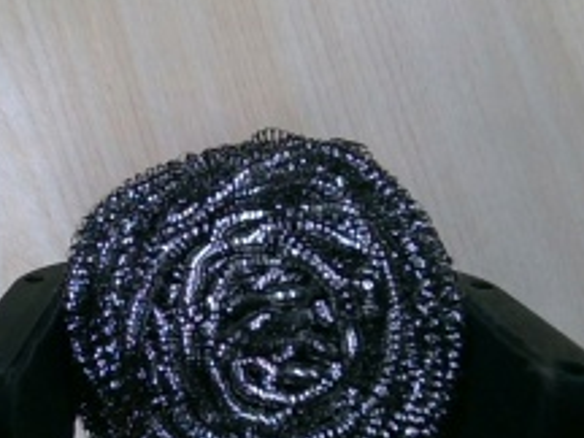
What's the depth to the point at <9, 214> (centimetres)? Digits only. 12
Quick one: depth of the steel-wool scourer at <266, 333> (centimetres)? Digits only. 6
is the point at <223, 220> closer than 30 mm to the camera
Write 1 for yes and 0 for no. 0
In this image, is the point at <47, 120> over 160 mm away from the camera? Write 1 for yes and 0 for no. 0
